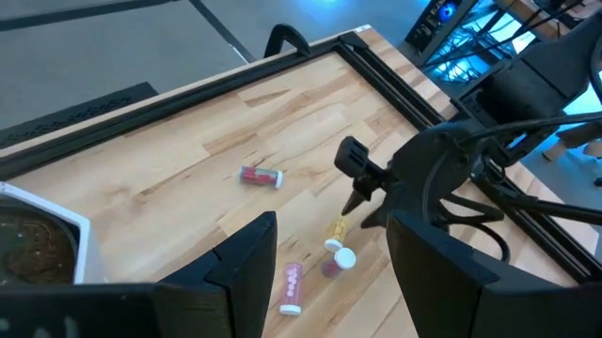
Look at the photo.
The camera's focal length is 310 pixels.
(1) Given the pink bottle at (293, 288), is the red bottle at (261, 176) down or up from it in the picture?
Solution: up
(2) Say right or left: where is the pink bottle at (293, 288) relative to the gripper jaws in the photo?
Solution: left
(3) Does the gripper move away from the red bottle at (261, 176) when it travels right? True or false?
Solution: true
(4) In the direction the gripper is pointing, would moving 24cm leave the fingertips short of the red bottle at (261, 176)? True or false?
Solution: true
